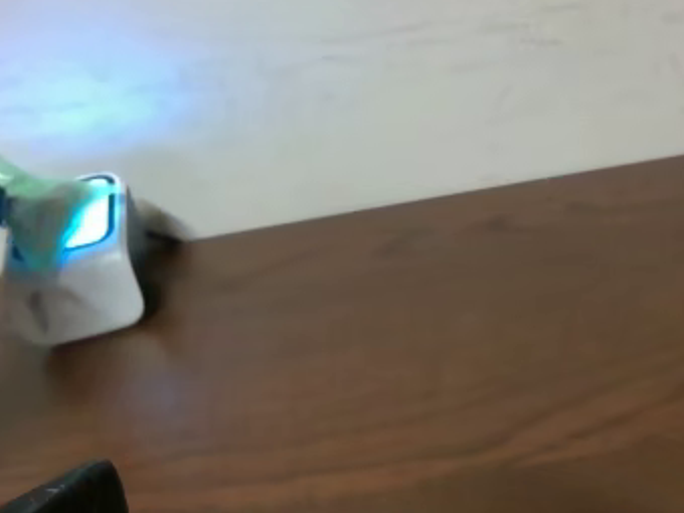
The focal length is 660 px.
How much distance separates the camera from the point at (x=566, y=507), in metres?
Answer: Somewhere near 0.276 m.
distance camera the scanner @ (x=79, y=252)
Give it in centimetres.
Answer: Approximately 49.4 cm.
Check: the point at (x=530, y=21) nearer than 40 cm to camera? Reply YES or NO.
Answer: NO.
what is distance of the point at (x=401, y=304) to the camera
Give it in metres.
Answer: About 0.456 m.
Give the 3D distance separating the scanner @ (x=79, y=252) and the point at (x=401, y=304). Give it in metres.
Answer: 0.231 m or so.
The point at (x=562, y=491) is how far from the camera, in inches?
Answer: 11.2 in from the camera.
